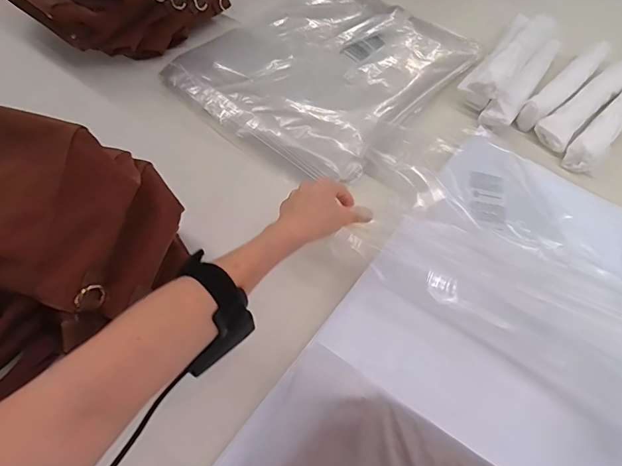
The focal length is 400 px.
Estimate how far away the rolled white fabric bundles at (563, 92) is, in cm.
73.9
